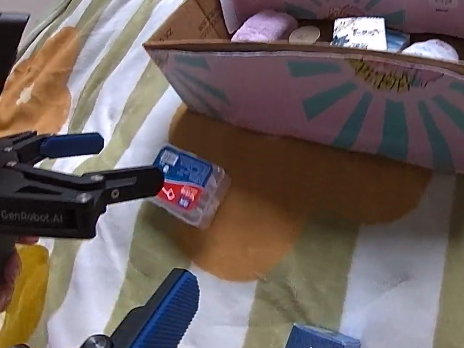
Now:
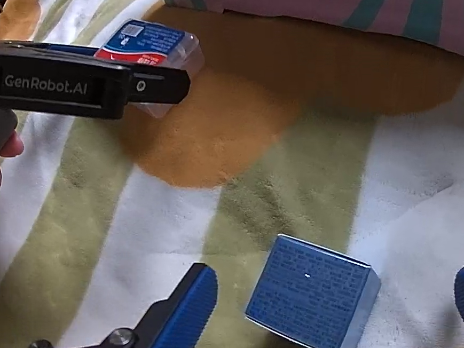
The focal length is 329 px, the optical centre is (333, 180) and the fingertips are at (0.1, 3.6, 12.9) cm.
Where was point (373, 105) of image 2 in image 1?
[358, 216]
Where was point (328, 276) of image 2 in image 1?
out of view
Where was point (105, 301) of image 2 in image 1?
out of view
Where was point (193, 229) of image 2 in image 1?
[240, 310]
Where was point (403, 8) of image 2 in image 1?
[376, 134]
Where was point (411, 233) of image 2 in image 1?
[380, 312]
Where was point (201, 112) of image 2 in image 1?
[236, 225]
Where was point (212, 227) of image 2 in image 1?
[253, 308]
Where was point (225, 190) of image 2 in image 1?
[259, 284]
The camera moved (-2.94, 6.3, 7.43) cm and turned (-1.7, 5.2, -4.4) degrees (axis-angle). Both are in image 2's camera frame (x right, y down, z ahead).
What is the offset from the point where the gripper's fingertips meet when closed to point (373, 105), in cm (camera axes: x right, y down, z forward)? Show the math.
Same point in image 1: (358, 216)
Lens distortion: small
Without the rotation = (358, 216) rotated by (1.7, -5.2, 4.4) degrees = (326, 207)
Shift in y = 207 - 105 = 102 px
Pixels from centre = 207 - 180 = 27 px
Depth = (focal length × move down - pixels from centre × move ahead) / shift = (329 × 6.3 - 27 × 7.43) / 102 = (2072.7 - 200.61) / 102 = 1872.09 / 102 = 18.4 cm
Right of the camera = (x - centre x) × depth / focal length = (373 - 333) × 18.4 / 329 = 2.2 cm
Down from the camera = (y - centre y) × depth / focal length = (105 - 180) × 18.4 / 329 = -4.2 cm
From the fingertips = (right, down, depth) - fingertips = (2.2, -4.2, 18.4) - (0.1, 3.6, 12.9) = (2.1, -7.8, 5.5) cm
Between the fingers? no
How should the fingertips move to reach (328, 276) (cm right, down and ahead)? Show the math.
Same point in image 1: out of view, so can't triangulate
Estimated depth ≈ 10.9 cm
Right of the camera = (x - centre x) × depth / focal length = (328 - 333) × 10.9 / 329 = -0.2 cm
Down from the camera = (y - centre y) × depth / focal length = (276 - 180) × 10.9 / 329 = 3.2 cm
From the fingertips = (right, down, depth) - fingertips = (-0.2, 3.2, 10.9) - (0.1, 3.6, 12.9) = (-0.3, -0.4, -2.0) cm
Between the fingers? yes
